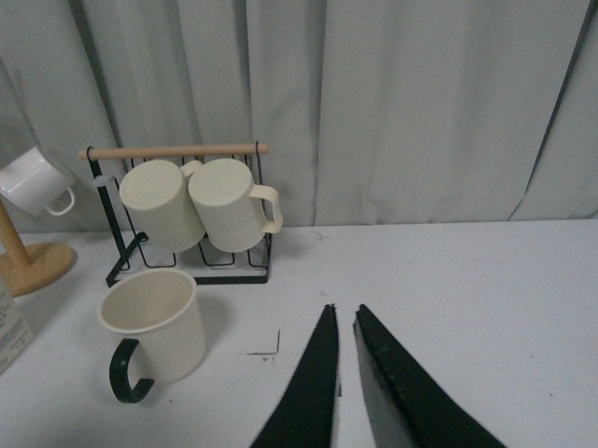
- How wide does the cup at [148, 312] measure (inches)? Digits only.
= 3
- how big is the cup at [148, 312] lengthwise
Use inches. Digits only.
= 5
